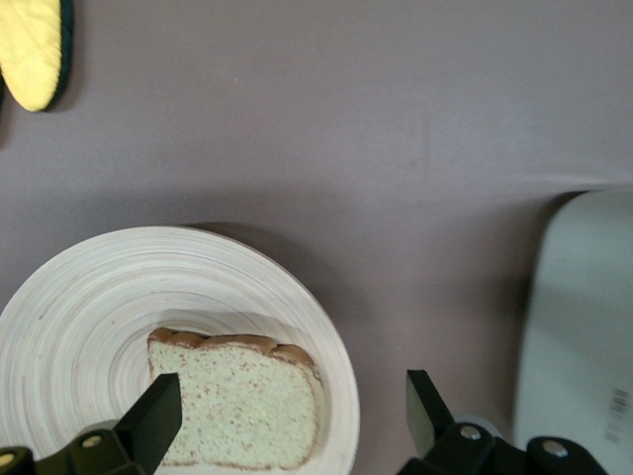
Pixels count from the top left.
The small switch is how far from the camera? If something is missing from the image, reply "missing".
missing
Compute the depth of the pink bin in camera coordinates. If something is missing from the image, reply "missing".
missing
Point to the bread, then give the depth in m. If something is missing from the image, reply "missing".
(238, 397), 0.290 meters
